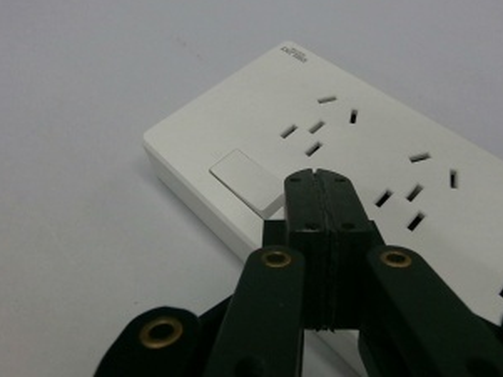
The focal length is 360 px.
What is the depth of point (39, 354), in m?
0.119
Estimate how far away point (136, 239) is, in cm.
14.2
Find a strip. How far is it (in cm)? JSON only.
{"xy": [433, 177], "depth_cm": 12.6}
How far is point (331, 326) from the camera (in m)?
0.079
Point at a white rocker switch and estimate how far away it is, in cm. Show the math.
Location: (244, 180)
Opposite edges: (238, 196), (263, 168)
Span in pixels = sqrt((263 - 238)^2 + (196 - 168)^2) = 38 px
Real span ≈ 1.3 cm
Distance = focal length * real span / span in pixels = 360 * 1.3 / 38 = 12.3 cm
